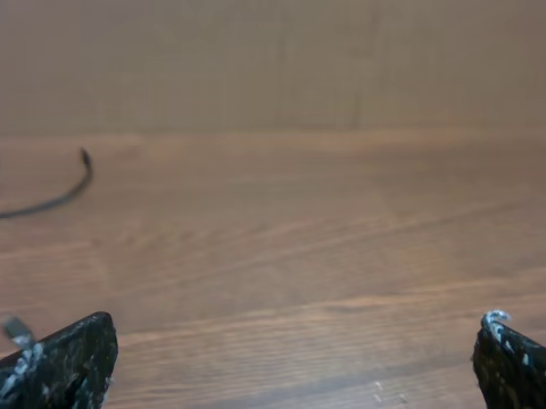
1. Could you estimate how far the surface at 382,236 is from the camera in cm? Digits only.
42.5
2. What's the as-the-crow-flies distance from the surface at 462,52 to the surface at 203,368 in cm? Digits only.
65.4
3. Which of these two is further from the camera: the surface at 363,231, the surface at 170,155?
surface at 170,155
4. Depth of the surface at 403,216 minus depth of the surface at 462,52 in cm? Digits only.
-17.3
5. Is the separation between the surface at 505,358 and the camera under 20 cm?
Yep.
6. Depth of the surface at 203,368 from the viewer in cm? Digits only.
29.0
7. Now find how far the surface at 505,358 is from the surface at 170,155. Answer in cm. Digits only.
52.8
